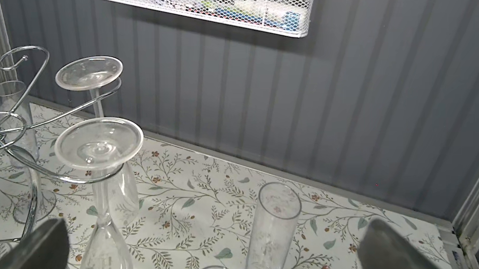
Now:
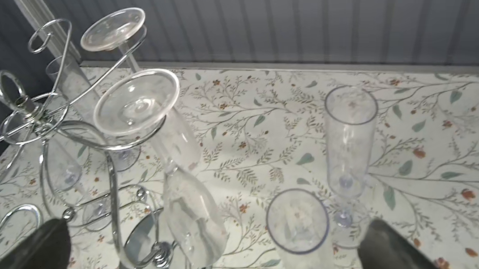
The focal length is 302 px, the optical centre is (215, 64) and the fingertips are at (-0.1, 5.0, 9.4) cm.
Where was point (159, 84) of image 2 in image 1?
[123, 135]
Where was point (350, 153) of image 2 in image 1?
[267, 256]
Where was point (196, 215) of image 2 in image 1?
out of view
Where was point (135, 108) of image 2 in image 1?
[96, 149]
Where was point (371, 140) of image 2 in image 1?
[287, 248]
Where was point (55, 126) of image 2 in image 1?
[5, 146]
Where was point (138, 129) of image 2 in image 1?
[92, 168]
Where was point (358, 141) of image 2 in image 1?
[277, 246]
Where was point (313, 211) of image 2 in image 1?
out of view
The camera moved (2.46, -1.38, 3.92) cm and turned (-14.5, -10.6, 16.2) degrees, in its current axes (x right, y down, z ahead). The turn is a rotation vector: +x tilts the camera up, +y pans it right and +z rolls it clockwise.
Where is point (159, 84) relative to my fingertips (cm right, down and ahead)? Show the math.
In image 1: (123, 135)
Lens distortion: small
Without the rotation = (123, 135) rotated by (14.5, 10.6, -16.2) degrees = (194, 71)
Parallax in x = 194 - 159 = 35 px
Pixels from centre = 194 - 215 = -21 px
Depth = (focal length * move right - pixels from centre * move ahead) / parallax = (302 * 2.46 - (-21) * 3.92) / 35 = (742.92 - (-82.32)) / 35 = 825.24 / 35 = 23.6 cm
Right of the camera = (x - centre x) * depth / focal length = (159 - 215) * 23.6 / 302 = -4.4 cm
Down from the camera = (y - centre y) * depth / focal length = (84 - 64) * 23.6 / 302 = 1.6 cm
Offset = (right, down, depth) - fingertips = (-4.4, 1.6, 23.6) - (-0.1, 5.0, 9.4) = (-4.3, -3.4, 14.2) cm
Would closing now pinch that exact spot? no
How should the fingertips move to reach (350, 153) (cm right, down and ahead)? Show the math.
In image 1: (267, 256)
Lens distortion: small, but non-square pixels can throw off triangulation
Depth ~ 30.1 cm
Right of the camera ~ 13.5 cm
Down from the camera ~ 8.4 cm
Offset = (right, down, depth) - fingertips = (13.5, 8.4, 30.1) - (-0.1, 5.0, 9.4) = (13.6, 3.4, 20.7) cm
Would closing now pinch that exact spot? no
